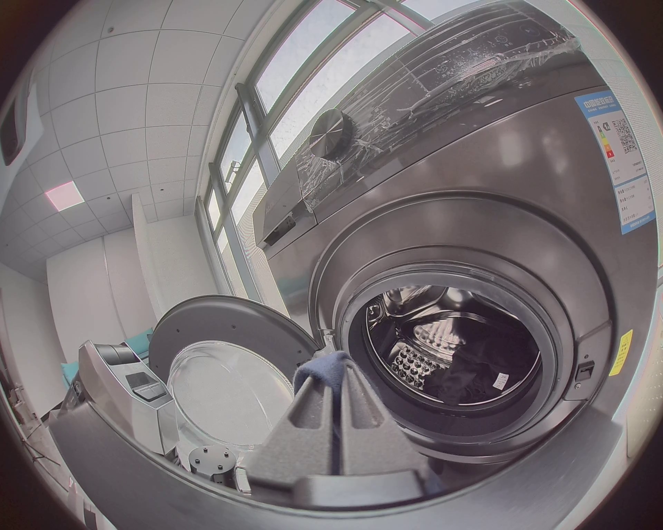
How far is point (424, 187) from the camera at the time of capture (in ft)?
0.46

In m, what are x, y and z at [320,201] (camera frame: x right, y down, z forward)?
(-0.016, -0.081, 0.224)

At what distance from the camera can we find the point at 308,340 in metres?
0.32

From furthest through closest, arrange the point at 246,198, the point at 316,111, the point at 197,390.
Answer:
the point at 246,198 > the point at 316,111 > the point at 197,390

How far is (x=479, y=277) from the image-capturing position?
133 mm

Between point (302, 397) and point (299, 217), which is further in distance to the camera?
point (299, 217)

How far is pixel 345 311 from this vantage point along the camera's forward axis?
10.50 inches

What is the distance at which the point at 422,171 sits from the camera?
5.39 inches

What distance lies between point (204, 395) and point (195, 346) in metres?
0.10

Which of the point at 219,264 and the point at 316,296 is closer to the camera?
the point at 316,296

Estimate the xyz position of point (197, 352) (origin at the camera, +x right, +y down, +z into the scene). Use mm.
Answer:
(-262, 172, 274)

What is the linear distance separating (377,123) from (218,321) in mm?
375

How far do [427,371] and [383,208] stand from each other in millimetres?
489

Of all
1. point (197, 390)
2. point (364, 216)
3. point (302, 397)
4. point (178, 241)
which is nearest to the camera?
point (302, 397)

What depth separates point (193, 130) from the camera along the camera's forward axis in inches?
63.75

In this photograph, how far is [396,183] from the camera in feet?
0.51

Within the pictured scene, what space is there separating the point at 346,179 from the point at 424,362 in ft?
1.78

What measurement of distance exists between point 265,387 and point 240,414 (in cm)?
8.4

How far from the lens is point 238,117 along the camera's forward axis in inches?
62.96

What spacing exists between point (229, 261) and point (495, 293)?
3495 millimetres

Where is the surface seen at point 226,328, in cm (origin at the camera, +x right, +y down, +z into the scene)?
(-19.4, 11.7, 28.7)

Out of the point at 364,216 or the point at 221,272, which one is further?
the point at 221,272

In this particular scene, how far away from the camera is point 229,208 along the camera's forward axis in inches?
97.14
